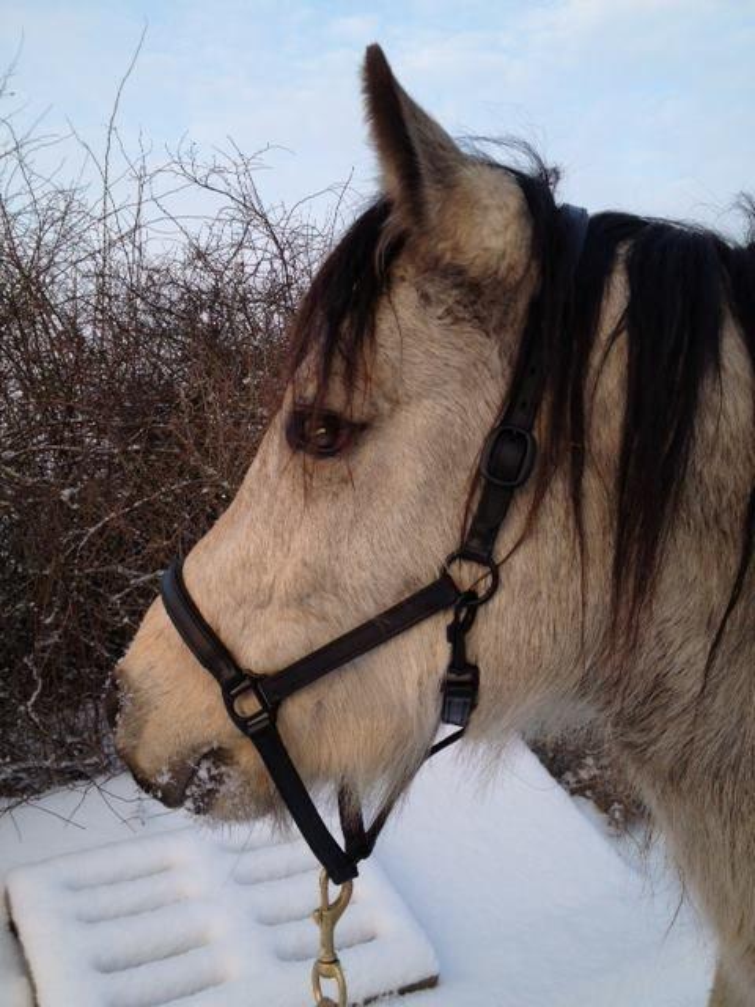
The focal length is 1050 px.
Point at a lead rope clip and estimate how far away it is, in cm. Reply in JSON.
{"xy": [327, 943], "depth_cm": 91.7}
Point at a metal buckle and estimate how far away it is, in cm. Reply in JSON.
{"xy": [522, 460], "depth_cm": 76.6}
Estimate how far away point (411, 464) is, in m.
0.78
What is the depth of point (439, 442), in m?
0.78
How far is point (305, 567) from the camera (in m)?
0.81
